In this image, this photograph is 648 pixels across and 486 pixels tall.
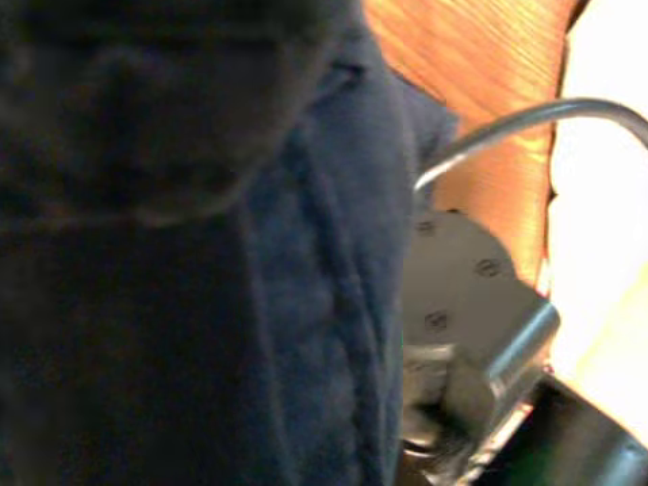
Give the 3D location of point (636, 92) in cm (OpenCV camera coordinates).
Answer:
(37.2, -17.9, 52.1)

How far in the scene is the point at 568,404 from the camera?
7.28 inches

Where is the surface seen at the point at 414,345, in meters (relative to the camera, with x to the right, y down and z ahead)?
(0.028, 0.031, 0.135)

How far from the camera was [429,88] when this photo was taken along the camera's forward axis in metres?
0.365

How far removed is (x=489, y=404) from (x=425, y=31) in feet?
0.984

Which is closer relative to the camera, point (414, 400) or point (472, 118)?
point (414, 400)

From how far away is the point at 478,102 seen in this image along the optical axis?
40.9 centimetres

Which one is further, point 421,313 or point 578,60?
point 578,60

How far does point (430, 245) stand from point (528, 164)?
0.401 meters

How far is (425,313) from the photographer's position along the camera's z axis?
141 mm

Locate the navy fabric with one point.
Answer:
[154, 270]

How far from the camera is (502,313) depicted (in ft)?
0.450

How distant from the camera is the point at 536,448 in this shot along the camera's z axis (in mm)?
178

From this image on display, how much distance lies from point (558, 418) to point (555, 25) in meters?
0.418

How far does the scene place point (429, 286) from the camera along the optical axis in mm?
146

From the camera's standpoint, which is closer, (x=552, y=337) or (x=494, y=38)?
(x=552, y=337)

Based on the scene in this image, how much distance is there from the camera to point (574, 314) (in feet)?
2.058

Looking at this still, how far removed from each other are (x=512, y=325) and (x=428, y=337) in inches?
1.02
